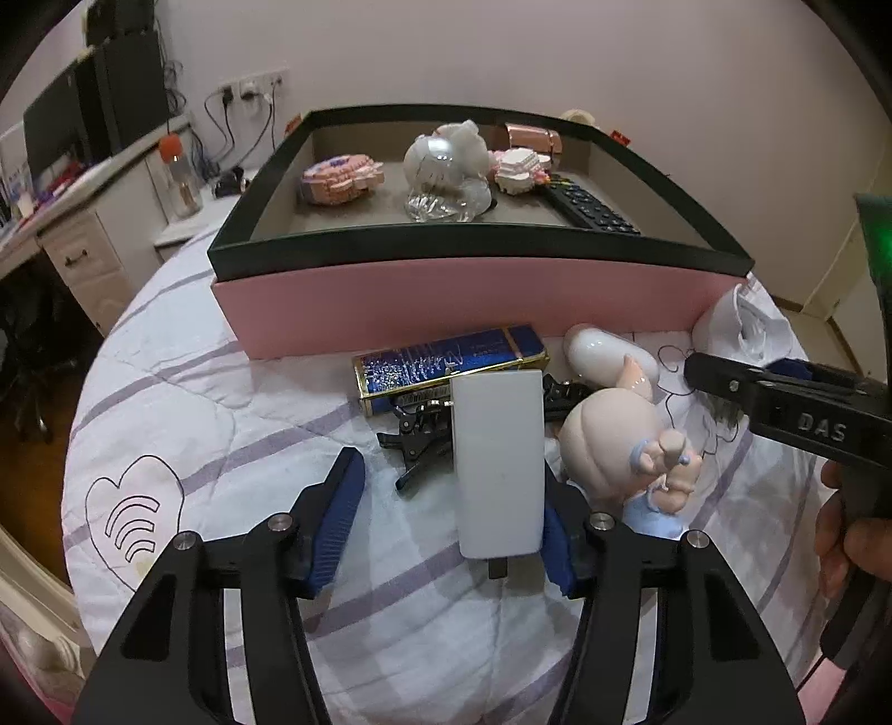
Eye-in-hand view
the move from the white rectangular block near (497, 414) to the doll figurine near (630, 462) in camera left/right, up/down, forward/back? (Unit: inches) right: 1.7, down: 0.7 and forward: 0.2
Is the white rectangular block near (497, 414) too wide relative to a 0.4 inches gripper opening? Reply YES or NO. YES
